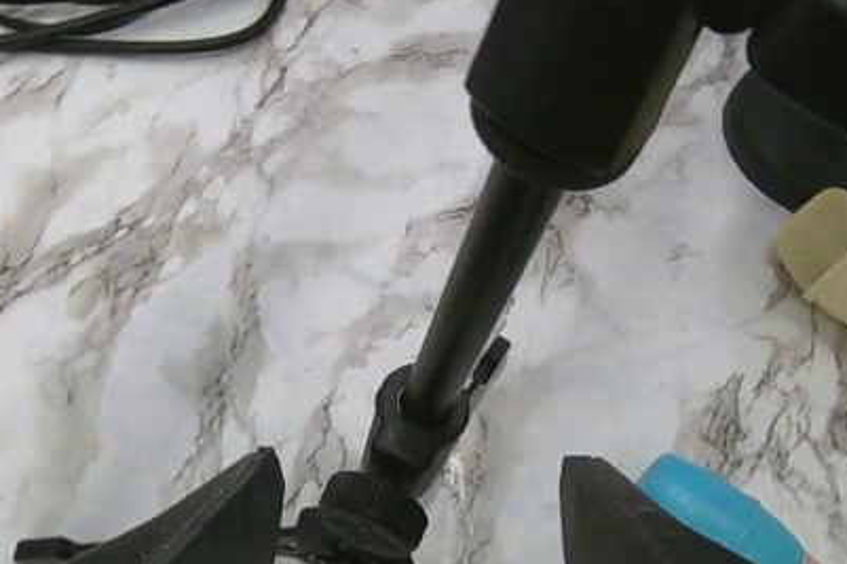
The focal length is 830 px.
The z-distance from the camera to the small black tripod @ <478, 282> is 0.131 meters.
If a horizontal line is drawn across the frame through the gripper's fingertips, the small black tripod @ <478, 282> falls above it.
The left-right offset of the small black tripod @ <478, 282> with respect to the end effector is 0.009 meters right.
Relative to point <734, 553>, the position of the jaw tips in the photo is higher.
